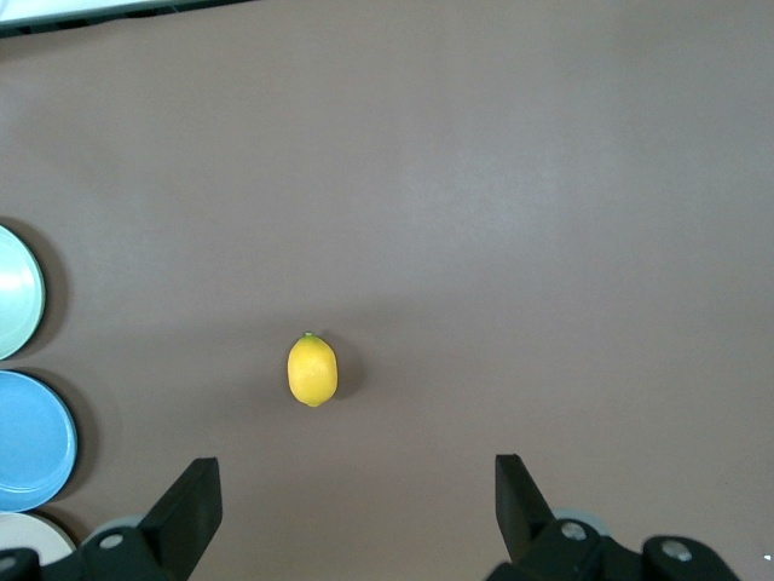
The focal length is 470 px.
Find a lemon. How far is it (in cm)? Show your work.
Location: (311, 370)
Edge pixels: (312, 333), (312, 407)
Size in the image = 407 - 333 = 74 px
Actual size: about 9.1 cm
Distance from the camera = focal length * actual size / size in the image = 470 * 9.1 / 74 = 57.8 cm
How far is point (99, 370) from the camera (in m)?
0.639
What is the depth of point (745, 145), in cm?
56.9
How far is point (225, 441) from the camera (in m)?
0.639
